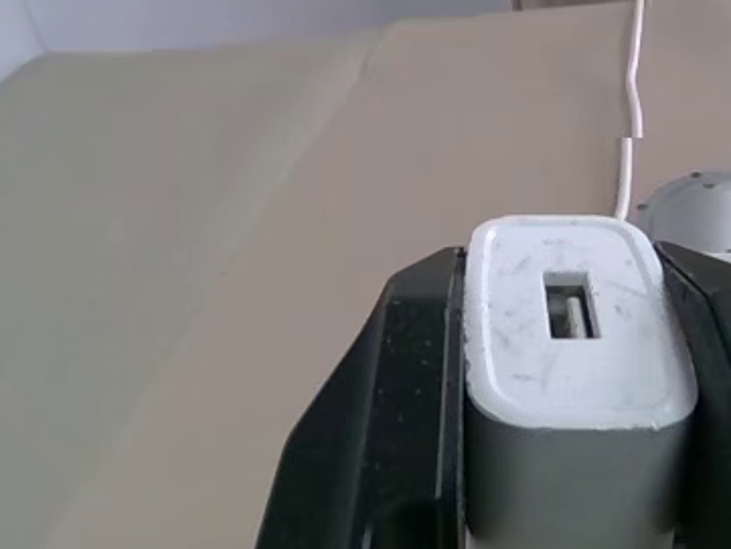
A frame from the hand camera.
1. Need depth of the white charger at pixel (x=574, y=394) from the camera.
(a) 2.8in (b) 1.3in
a
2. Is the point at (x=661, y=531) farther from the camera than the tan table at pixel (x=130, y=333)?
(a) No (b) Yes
a
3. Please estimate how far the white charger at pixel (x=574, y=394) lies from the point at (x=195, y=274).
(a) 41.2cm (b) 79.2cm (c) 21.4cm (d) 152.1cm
a
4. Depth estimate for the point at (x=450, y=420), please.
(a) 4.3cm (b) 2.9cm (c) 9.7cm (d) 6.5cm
d
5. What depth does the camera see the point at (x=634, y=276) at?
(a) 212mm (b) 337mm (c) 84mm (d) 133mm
c
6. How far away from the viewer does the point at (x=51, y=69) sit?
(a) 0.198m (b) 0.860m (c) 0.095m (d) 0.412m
b
